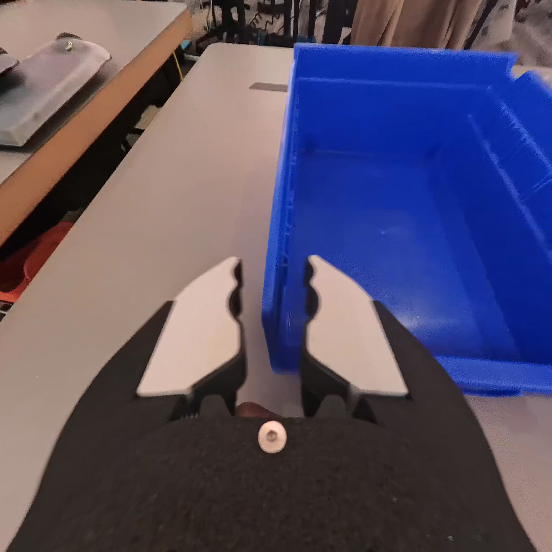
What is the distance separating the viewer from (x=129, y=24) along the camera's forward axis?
39.9 centimetres

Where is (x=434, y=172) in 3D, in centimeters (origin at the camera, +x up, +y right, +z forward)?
(13.0, 19.9, 29.1)

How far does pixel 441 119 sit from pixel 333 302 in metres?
0.31

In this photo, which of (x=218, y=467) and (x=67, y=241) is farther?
(x=67, y=241)

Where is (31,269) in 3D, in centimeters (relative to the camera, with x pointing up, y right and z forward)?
(0.7, -26.6, 25.2)

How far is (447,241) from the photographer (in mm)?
238

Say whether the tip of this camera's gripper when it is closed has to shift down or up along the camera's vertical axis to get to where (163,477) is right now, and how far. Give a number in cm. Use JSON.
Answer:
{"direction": "down", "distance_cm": 4.7}

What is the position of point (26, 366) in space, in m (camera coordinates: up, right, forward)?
(-0.070, -0.192, 0.178)

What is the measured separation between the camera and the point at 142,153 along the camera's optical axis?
1.002ft

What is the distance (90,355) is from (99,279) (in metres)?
0.07

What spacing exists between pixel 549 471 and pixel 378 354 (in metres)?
0.20

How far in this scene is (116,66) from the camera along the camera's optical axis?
0.32 m

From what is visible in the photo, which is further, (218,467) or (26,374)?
(26,374)

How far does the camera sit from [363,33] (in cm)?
118.1

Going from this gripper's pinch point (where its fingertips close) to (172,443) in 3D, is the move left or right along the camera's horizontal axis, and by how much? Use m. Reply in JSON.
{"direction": "left", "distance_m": 0.020}

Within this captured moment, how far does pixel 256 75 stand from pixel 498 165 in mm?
406

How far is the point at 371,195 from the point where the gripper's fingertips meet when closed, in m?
0.19

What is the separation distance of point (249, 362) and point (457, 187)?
297 mm

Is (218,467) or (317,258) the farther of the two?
(317,258)

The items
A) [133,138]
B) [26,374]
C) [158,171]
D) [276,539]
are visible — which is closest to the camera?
[276,539]

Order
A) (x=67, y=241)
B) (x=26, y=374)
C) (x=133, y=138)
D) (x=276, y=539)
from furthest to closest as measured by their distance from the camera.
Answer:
(x=133, y=138) > (x=67, y=241) > (x=26, y=374) > (x=276, y=539)

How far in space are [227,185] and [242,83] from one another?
10.07 inches

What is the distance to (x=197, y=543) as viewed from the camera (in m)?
0.04

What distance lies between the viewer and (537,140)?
7.50 inches

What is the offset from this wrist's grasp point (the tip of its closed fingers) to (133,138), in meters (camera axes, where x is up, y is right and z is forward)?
(0.215, -0.231, 0.235)

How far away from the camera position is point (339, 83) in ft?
0.81

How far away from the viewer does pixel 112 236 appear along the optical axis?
0.24 m
